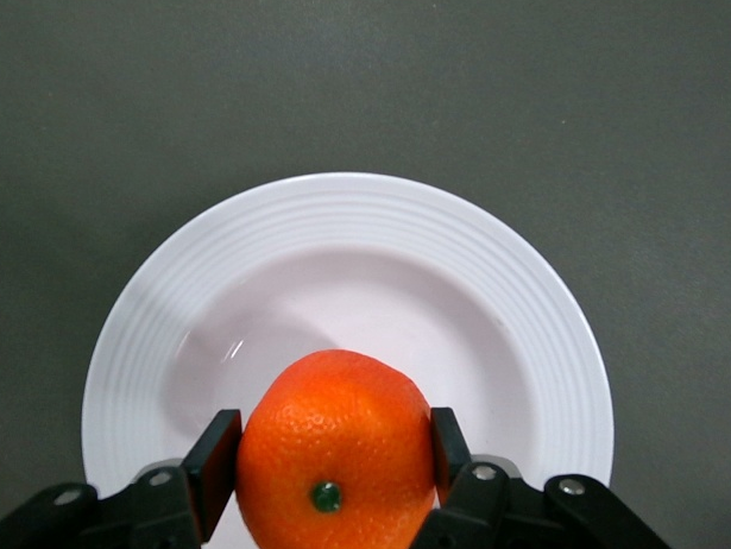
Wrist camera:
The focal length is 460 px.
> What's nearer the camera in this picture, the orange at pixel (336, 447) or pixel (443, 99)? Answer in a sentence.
I'd say the orange at pixel (336, 447).
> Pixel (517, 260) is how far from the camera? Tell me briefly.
Depth: 7.5 inches.
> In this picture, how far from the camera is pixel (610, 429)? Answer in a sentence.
It's about 7.7 inches away.
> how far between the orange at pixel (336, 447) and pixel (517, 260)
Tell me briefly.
4.3 inches or so.
